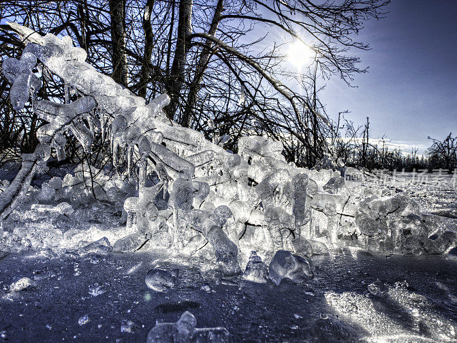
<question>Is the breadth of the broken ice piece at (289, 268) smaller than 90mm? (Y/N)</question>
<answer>N</answer>
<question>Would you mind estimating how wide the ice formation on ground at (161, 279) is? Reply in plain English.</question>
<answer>Looks like 80mm.</answer>
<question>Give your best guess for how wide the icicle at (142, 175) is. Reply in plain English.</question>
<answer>27mm wide.</answer>
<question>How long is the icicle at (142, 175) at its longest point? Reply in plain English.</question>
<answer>Maybe 159mm.</answer>
